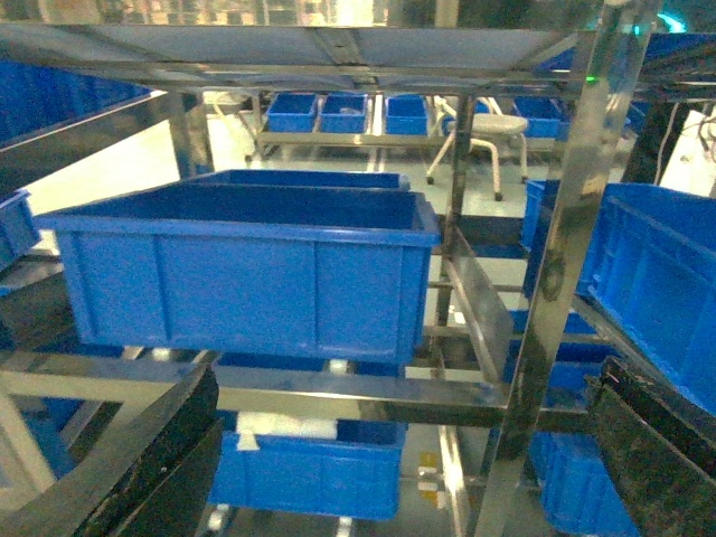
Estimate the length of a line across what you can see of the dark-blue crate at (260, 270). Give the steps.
True size ~ 43.9 cm
Edge pixels: (64, 261), (426, 278)
Size in pixels = sqrt((426 - 64)**2 + (278 - 261)**2) = 362 px
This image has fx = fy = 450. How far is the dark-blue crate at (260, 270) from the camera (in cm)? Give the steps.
Depth = focal length * true size / size in pixels = 450 * 43.9 / 362 = 54.6 cm
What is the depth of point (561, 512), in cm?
78.7
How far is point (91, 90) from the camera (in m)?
0.893
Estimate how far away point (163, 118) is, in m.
1.070
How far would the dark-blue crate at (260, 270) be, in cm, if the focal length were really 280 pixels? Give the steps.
Depth = focal length * true size / size in pixels = 280 * 43.9 / 362 = 34.0 cm
